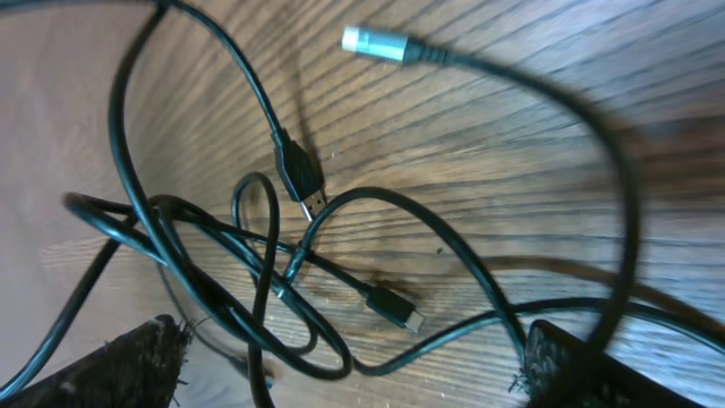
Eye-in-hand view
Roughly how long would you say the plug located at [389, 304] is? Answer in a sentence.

I'd put the plug located at [389, 304] at 2.9 centimeters.

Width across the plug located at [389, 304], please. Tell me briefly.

Roughly 1.3 centimeters.

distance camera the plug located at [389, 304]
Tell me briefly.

17.5 centimeters.

